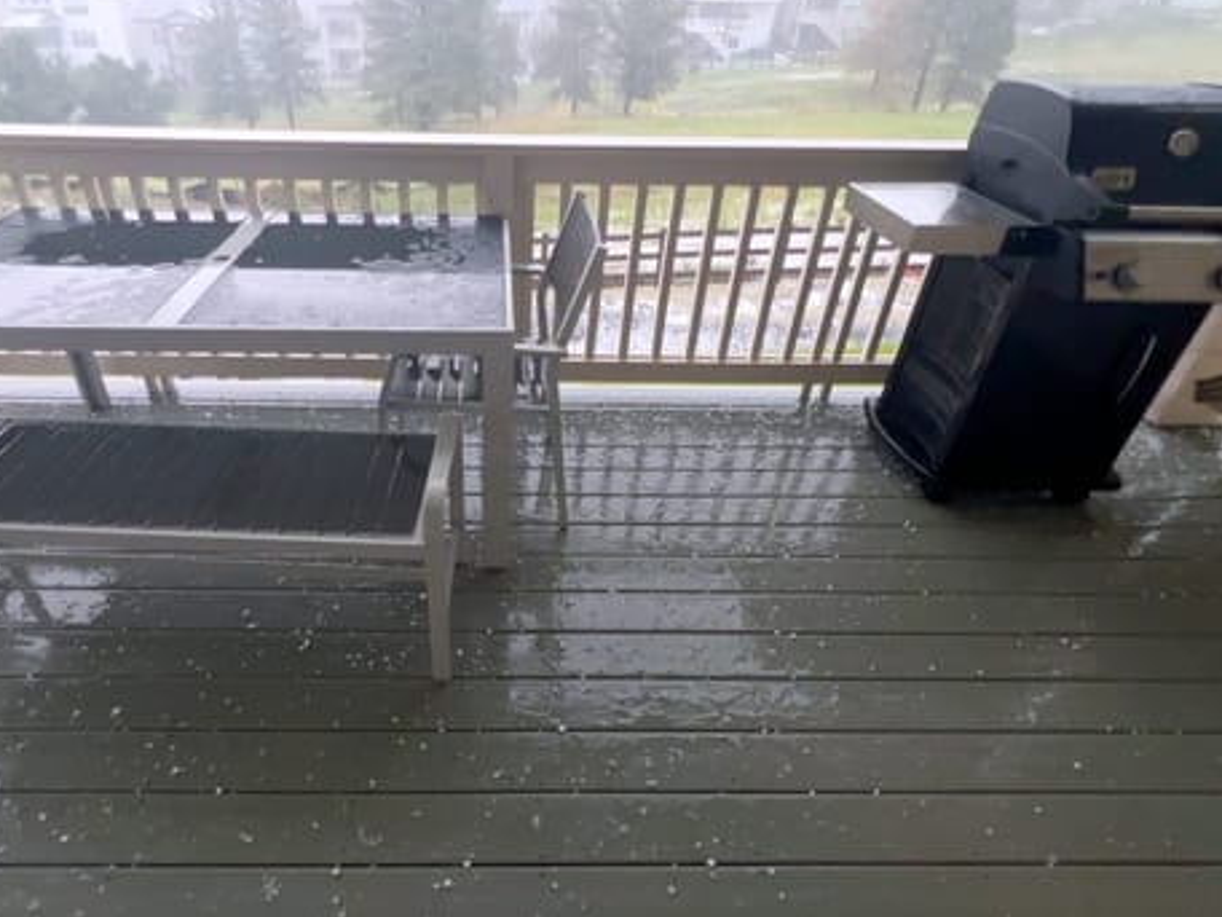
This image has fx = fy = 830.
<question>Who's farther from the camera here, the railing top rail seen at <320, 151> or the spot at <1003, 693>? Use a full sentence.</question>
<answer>Of the railing top rail seen at <320, 151> and the spot at <1003, 693>, the one farther from the camera is the railing top rail seen at <320, 151>.</answer>
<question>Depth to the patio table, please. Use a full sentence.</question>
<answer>Along the camera's viewing axis, the patio table is 1.57 m out.</answer>
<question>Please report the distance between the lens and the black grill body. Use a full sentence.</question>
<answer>The camera depth at the black grill body is 1.82 m.</answer>
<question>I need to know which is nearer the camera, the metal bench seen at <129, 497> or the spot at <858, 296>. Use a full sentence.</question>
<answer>The nearer to the camera, of the metal bench seen at <129, 497> and the spot at <858, 296>, is the metal bench seen at <129, 497>.</answer>
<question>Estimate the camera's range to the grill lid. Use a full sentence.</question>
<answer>The camera depth at the grill lid is 1.60 m.</answer>
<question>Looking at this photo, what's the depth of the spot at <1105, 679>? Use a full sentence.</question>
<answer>From where the picture was taken, the spot at <1105, 679> is about 1.67 m away.</answer>
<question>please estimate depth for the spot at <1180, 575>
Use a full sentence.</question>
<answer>Relative to the camera, the spot at <1180, 575> sits at a depth of 1.92 m.</answer>
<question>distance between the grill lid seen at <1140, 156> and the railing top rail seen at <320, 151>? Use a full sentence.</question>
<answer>As the crow flies, the grill lid seen at <1140, 156> to the railing top rail seen at <320, 151> is 1.78 m.</answer>
